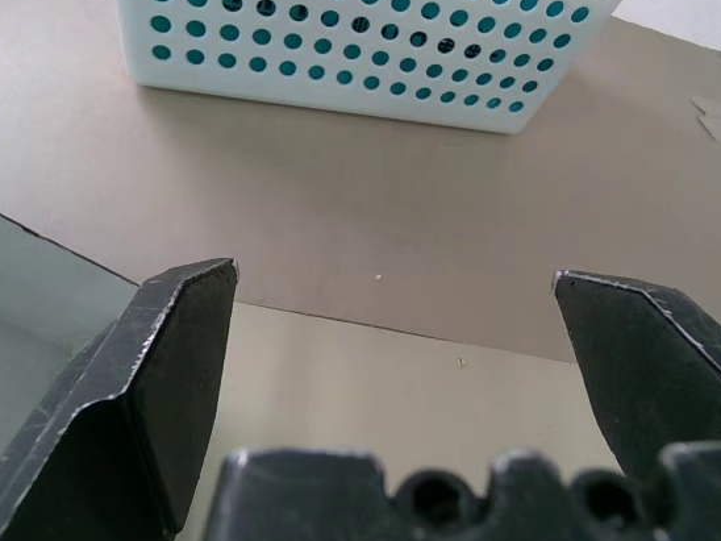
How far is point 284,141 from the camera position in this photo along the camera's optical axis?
0.228 meters

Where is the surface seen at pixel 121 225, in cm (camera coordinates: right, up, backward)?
(-8.2, 1.5, -17.7)

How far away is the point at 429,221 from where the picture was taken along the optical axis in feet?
0.740

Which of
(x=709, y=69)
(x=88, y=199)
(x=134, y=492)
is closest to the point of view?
(x=134, y=492)

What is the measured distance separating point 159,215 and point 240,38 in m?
0.080

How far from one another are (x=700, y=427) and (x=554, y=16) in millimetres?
208

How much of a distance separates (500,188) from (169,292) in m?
0.212

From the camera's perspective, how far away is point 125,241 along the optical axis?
0.173 m

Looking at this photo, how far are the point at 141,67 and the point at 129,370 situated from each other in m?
0.190

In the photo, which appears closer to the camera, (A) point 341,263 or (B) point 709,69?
(A) point 341,263

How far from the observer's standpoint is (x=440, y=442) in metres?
0.165

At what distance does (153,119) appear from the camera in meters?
0.212

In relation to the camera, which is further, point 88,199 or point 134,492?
point 88,199

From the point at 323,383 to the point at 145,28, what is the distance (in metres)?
0.151

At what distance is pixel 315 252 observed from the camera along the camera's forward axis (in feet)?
0.646

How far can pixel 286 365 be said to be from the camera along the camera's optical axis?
0.543 feet

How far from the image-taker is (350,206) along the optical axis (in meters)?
0.217

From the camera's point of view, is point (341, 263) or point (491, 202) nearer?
point (341, 263)

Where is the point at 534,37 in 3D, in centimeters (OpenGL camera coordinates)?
(7.8, 10.5, -22.8)

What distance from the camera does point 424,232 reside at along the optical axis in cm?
22.1

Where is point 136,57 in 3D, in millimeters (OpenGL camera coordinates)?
(-91, 87, -206)

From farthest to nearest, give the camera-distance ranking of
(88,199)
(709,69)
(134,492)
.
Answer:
(709,69) > (88,199) > (134,492)

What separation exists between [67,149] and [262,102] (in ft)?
0.279
